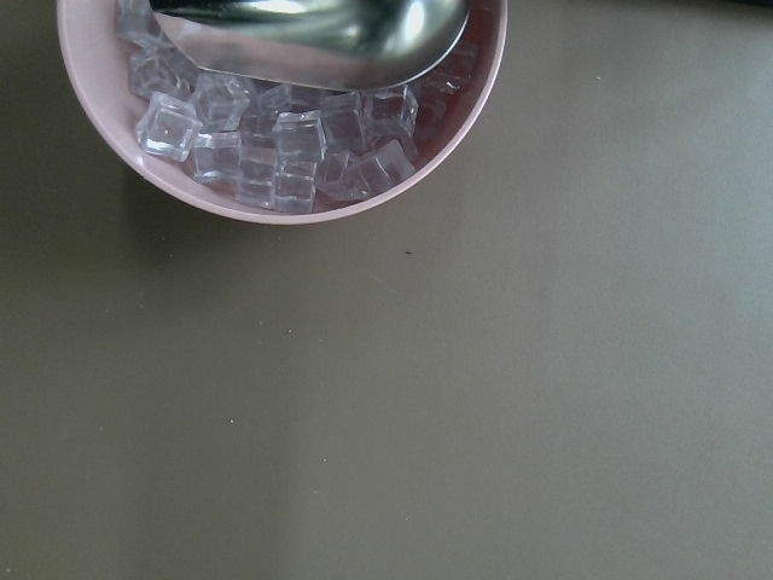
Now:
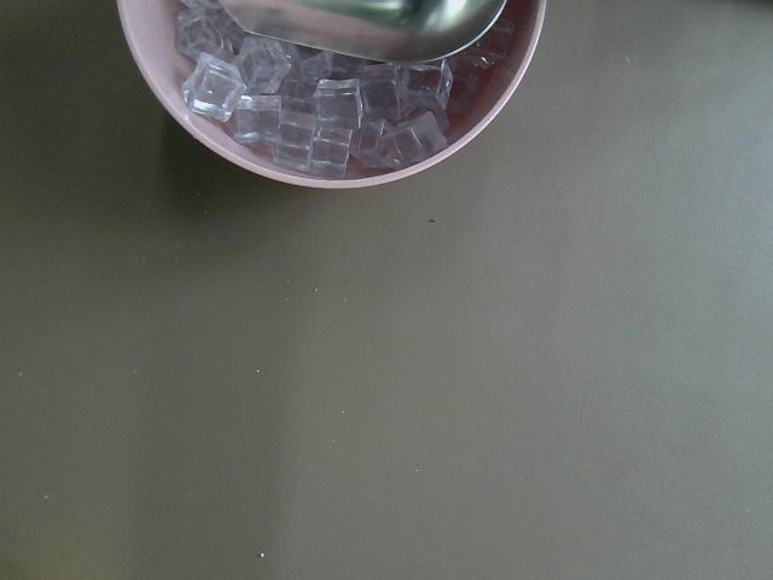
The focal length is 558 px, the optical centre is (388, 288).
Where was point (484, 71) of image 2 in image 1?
[451, 97]
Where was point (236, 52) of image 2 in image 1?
[191, 90]
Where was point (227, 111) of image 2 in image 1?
[184, 151]
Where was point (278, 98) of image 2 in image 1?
[237, 134]
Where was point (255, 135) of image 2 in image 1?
[215, 174]
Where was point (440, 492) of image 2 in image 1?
[433, 542]
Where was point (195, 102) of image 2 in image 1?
[148, 142]
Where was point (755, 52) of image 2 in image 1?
[728, 64]
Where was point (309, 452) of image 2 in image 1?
[291, 506]
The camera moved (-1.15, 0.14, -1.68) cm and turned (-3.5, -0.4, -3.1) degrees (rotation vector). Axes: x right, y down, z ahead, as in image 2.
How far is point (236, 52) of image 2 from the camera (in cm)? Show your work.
In image 1: (191, 90)
Lens distortion: small
With the camera's turn undone = (191, 90) rotated by (3.5, 0.4, 3.1) degrees = (203, 41)
Disparity in x = 203 - 236 = -33 px
Pixels from centre = 203 - 388 = -185 px
Depth = (focal length · move right - pixels from centre · move ahead) / disparity = (558 · (-1.15) - (-185) · (-1.68)) / (-33) = (-641.7 - 310.8) / (-33) = -952.5 / (-33) = 28.9 cm
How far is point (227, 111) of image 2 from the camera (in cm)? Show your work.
In image 1: (184, 151)
Lens distortion: small
With the camera's turn undone = (184, 151) rotated by (3.5, 0.4, 3.1) degrees = (194, 104)
Disparity in x = 194 - 227 = -33 px
Pixels from centre = 194 - 388 = -194 px
Depth = (focal length · move right - pixels from centre · move ahead) / disparity = (558 · (-1.15) - (-194) · (-1.68)) / (-33) = (-641.7 - 325.92) / (-33) = -967.62 / (-33) = 29.3 cm
